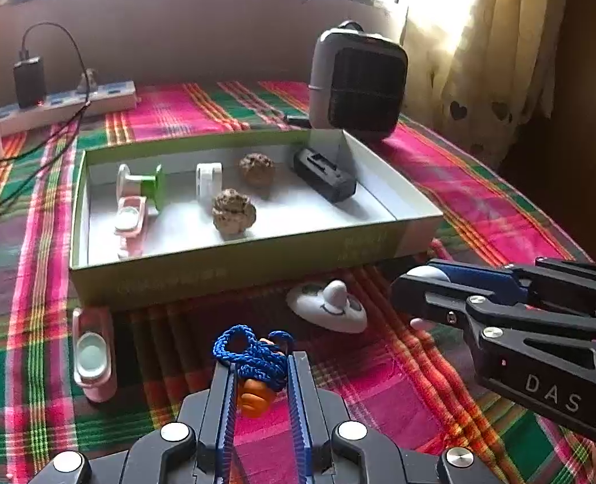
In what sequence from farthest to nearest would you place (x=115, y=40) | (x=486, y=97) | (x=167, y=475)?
(x=486, y=97) → (x=115, y=40) → (x=167, y=475)

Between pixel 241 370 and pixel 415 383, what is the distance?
0.11m

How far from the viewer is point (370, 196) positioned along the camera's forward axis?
31.3cm

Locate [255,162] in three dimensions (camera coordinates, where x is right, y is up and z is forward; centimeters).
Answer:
(-3.3, 6.4, 27.8)

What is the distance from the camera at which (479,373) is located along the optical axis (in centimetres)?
10.1

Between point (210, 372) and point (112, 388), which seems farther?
point (210, 372)

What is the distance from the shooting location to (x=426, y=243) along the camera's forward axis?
0.26m

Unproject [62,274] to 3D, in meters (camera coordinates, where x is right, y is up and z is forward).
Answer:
(-0.145, -0.017, 0.182)

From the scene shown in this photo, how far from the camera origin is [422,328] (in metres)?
0.20

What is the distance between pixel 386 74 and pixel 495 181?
212 mm

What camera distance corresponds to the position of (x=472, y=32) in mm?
656

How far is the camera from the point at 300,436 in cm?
7.5

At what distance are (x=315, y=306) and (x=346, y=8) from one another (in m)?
0.73

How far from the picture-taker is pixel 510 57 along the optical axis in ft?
2.29

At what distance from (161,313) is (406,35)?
0.81m

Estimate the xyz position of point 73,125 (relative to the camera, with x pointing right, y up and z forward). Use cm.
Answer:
(-27.7, 15.6, 36.3)

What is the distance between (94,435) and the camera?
0.12 metres

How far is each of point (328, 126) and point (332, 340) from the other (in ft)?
0.93

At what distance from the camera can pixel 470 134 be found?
83.0cm

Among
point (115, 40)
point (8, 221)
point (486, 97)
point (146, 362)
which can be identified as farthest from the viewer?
point (486, 97)

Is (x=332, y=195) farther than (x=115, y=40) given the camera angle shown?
No

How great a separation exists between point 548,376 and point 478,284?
82mm

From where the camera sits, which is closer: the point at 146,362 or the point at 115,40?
the point at 146,362
